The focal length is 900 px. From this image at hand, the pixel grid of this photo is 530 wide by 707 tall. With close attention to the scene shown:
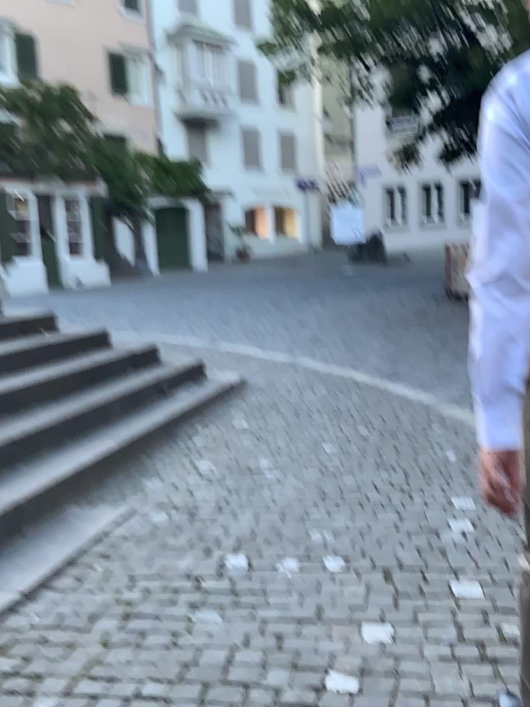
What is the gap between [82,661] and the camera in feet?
8.68

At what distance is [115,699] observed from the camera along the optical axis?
2.41 metres

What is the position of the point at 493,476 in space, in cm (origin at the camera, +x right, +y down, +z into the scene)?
(37, 20, 145)

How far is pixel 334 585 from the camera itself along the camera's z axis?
3.14 meters

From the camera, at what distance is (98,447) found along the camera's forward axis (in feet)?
15.5

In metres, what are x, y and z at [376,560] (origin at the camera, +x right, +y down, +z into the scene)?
(0.42, 0.78, 3.35)

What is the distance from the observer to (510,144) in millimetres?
1573

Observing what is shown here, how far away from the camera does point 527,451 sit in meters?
1.66

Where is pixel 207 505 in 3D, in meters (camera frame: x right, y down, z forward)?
(-0.26, 0.70, 4.10)

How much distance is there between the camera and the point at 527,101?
157 centimetres

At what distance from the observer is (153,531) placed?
3.79m

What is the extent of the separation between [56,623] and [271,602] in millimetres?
704

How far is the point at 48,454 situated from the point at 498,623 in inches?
99.2

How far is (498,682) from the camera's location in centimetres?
244
